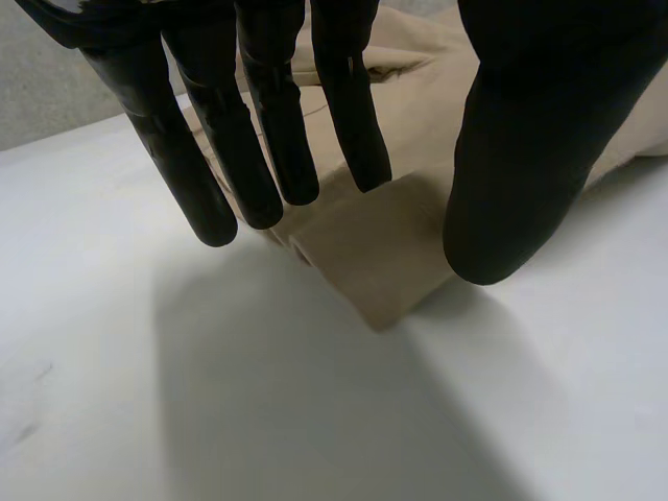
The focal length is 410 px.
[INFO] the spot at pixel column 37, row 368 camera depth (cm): 14.2
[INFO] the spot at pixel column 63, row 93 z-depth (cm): 57.1
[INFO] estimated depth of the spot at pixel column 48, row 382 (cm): 13.6
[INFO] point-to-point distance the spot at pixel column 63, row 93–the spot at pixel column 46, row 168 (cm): 25.1
